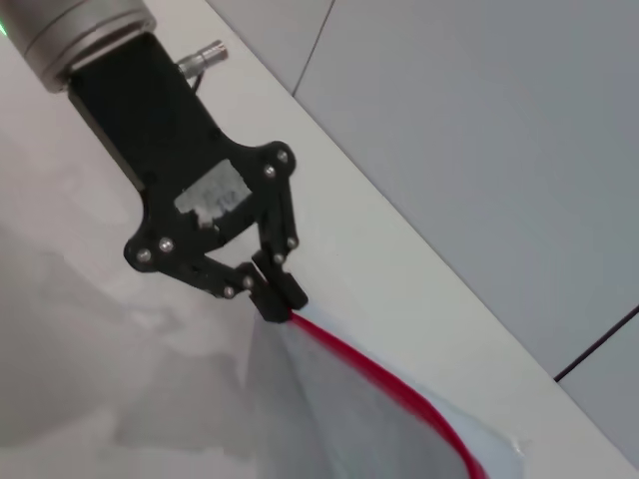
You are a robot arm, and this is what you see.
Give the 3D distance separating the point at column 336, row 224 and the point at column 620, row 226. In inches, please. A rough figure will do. 8
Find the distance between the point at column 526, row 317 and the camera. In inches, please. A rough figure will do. 19
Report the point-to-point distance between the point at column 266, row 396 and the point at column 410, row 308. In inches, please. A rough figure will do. 6
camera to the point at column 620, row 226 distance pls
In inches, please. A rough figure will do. 16
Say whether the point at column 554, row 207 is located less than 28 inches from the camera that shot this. Yes.
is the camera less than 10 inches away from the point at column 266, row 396 No.
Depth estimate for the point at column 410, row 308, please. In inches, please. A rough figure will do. 19
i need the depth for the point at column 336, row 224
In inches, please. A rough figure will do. 20
